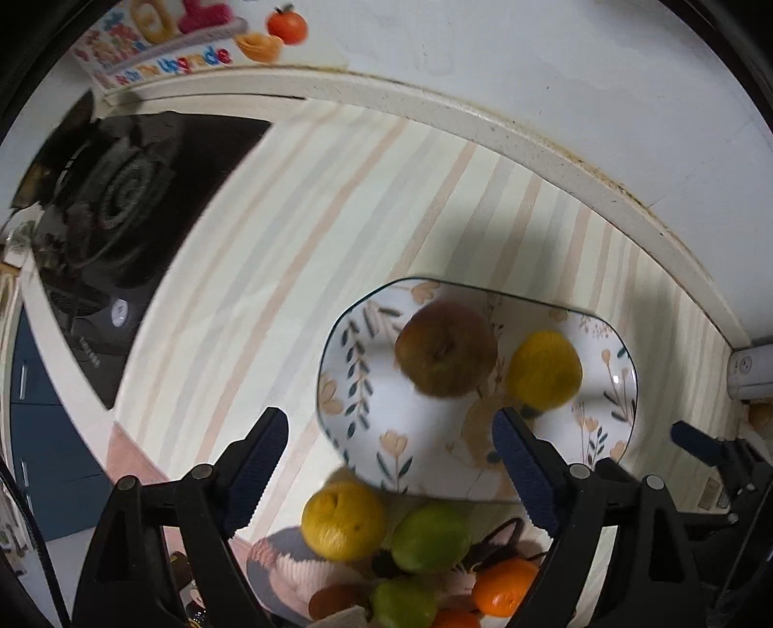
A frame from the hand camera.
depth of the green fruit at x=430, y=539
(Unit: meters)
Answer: It's 0.164 m away.
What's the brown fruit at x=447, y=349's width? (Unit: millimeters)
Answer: About 58 mm.
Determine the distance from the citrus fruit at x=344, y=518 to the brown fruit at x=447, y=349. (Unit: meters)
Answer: Roughly 0.126 m in a straight line.
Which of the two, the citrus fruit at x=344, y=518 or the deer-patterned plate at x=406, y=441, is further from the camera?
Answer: The deer-patterned plate is deeper.
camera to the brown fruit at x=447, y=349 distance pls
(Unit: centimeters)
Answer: 16.9 cm.
